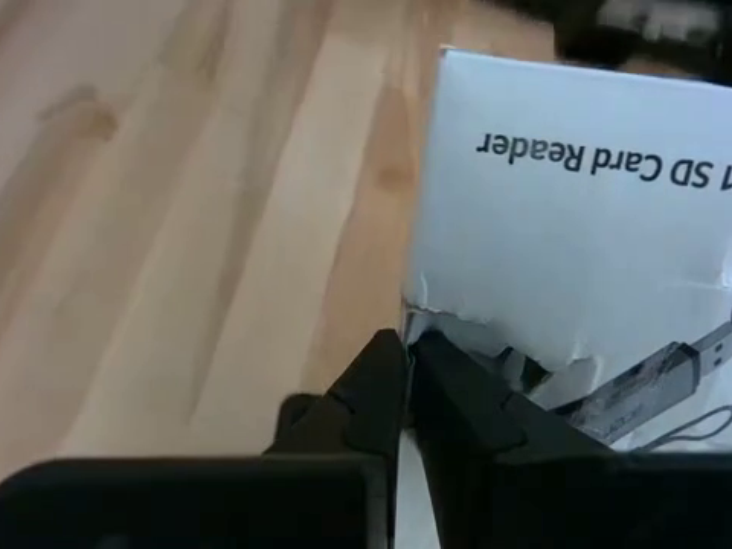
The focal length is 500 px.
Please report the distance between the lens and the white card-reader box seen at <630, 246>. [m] 0.099 m
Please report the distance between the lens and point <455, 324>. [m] 0.105 m
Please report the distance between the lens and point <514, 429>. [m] 0.066 m
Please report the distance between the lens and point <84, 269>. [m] 0.241 m
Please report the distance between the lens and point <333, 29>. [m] 0.334 m
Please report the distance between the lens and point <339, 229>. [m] 0.279 m
